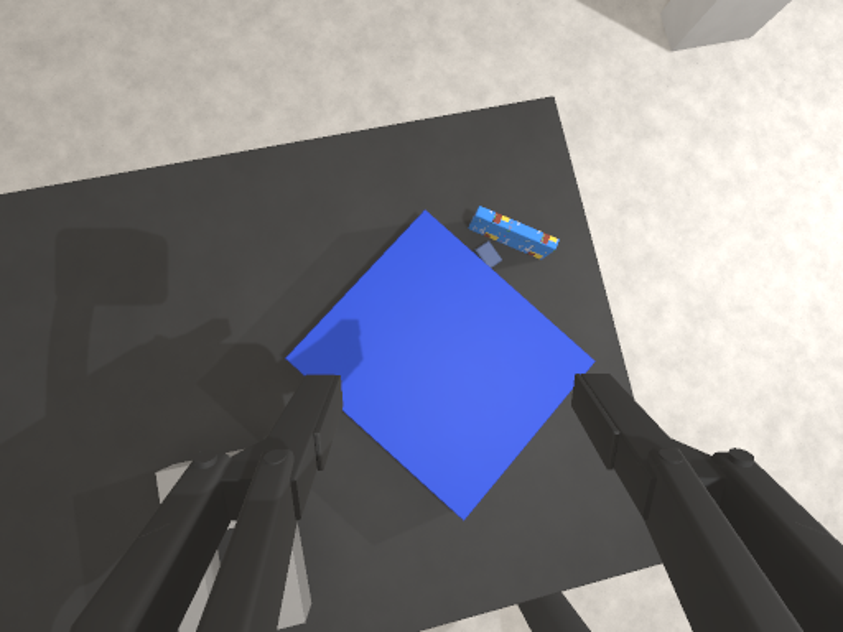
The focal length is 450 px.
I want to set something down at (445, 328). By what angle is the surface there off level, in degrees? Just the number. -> 0
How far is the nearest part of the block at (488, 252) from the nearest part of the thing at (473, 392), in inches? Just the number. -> 0.3
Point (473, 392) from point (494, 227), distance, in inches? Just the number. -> 7.3
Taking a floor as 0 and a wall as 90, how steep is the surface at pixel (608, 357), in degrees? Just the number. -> 0
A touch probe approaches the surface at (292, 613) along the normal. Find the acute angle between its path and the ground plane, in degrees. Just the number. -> 90
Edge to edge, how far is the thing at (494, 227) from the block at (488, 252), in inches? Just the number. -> 0.3
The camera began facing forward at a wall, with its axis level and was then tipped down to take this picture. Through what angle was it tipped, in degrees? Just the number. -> 83
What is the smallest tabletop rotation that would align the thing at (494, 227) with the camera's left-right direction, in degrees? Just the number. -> 22
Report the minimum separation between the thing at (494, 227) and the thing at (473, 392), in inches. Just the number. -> 1.2
